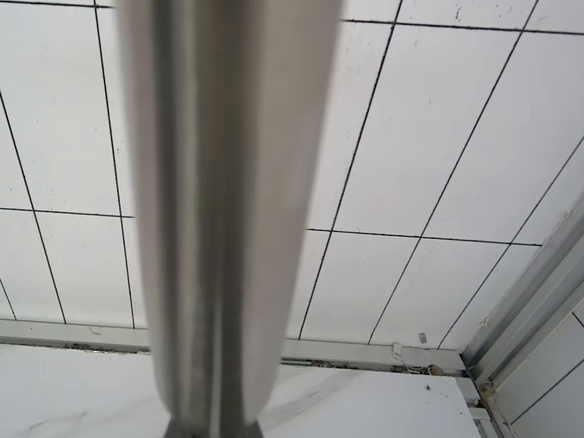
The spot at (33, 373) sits 320 mm from the camera.
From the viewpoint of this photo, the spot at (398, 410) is 383 mm away.
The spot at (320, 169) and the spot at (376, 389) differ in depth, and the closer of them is the spot at (320, 169).
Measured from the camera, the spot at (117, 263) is 335 mm away.
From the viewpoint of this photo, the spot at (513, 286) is 410 mm away.
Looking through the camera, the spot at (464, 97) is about 286 mm away.
